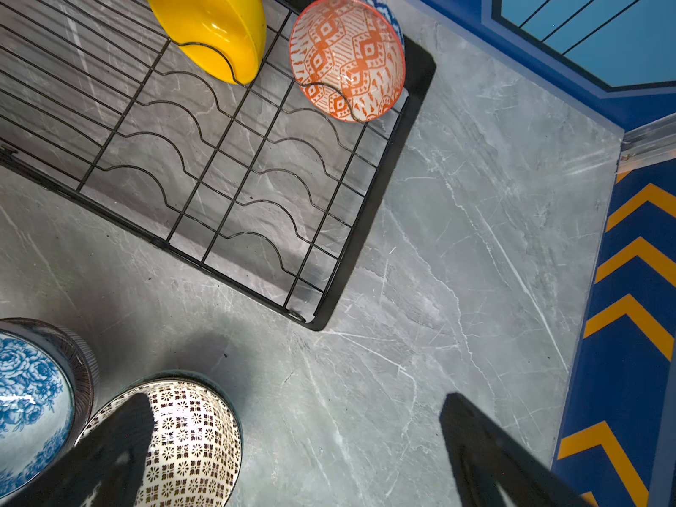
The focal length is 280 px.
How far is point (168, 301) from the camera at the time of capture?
0.887ft

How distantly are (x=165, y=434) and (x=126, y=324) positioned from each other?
0.103 metres

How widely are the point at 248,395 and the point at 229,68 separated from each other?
32.0cm

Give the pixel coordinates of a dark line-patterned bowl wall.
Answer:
(83,364)

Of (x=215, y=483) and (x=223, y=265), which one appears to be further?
(x=223, y=265)

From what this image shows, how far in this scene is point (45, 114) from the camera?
23.4 cm

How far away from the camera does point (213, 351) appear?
0.922 ft

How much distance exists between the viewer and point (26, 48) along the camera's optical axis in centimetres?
24.1

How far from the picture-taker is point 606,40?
403 millimetres

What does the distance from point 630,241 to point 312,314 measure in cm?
49.2

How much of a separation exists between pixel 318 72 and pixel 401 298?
0.259 meters

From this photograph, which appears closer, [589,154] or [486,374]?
[486,374]

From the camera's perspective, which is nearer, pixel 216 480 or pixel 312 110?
pixel 216 480

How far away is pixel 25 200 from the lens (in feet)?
0.774

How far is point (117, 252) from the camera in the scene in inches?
10.16

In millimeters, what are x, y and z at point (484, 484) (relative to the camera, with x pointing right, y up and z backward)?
(40, -61, -88)

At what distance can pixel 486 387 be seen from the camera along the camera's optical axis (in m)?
0.374

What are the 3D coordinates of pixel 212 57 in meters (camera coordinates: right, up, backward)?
(-0.132, 0.193, -0.279)
